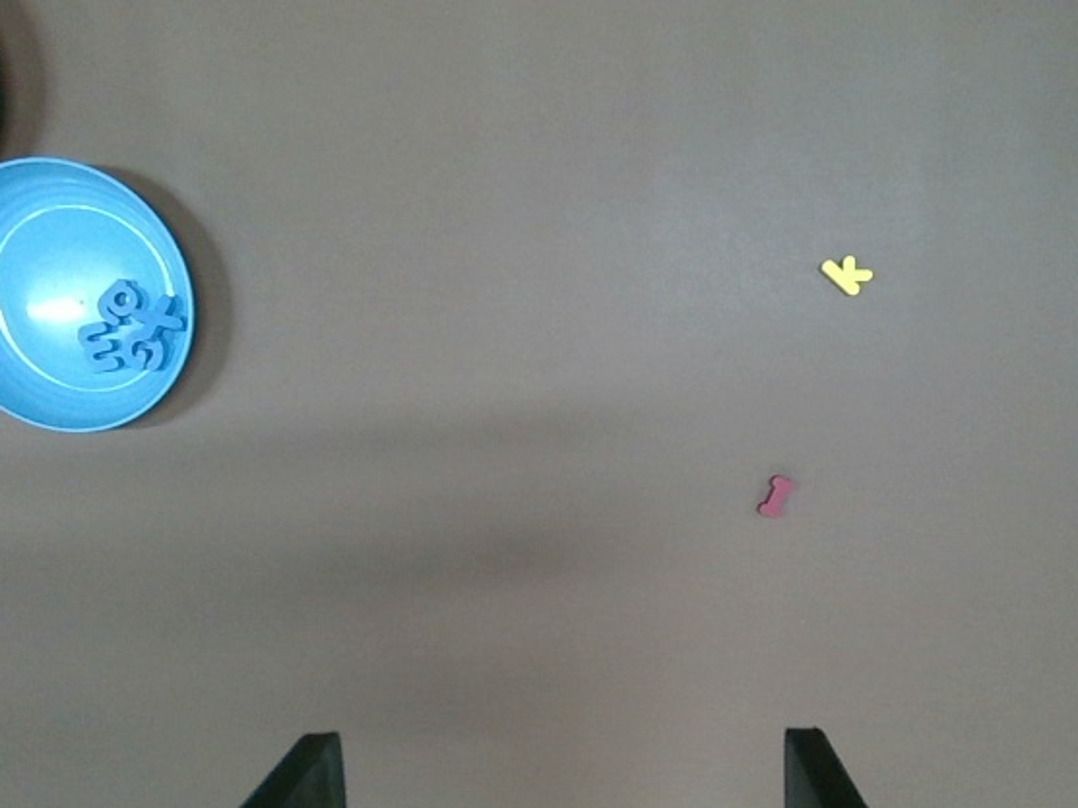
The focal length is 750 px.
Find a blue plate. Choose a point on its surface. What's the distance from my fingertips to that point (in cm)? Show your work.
Where the fingertips would meet: pixel (565, 741), depth ≈ 16.4 cm
Blue plate: pixel (92, 289), depth ≈ 56.5 cm
Ahead = object depth - fingertip depth = 56.5 - 16.4 = 40.1 cm
Right of the fingertips ≈ -38.7 cm
Down from the fingertips ≈ -19.6 cm
Distance = √(ahead² + right² + down²) = √(40.1² + (-38.7)² + (-19.6)²) = 59.1 cm
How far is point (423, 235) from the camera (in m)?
0.555
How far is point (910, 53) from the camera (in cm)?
52.3
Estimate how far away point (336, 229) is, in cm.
55.6
